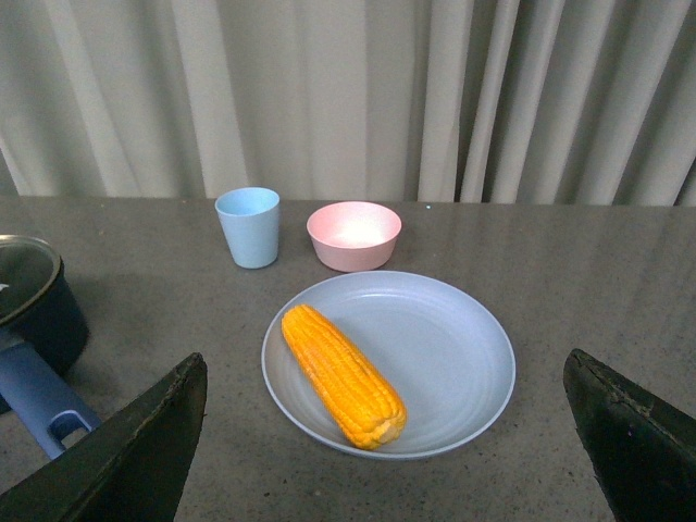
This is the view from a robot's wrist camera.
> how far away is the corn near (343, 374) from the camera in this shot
34.1 cm
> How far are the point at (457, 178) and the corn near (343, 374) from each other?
45.9 cm
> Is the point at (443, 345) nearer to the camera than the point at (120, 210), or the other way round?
The point at (443, 345)
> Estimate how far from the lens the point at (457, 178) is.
69.8 cm
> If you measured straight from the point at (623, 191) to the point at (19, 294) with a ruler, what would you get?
83.9 cm
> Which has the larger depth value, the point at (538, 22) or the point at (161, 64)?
The point at (161, 64)
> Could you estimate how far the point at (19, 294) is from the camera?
42.2 cm
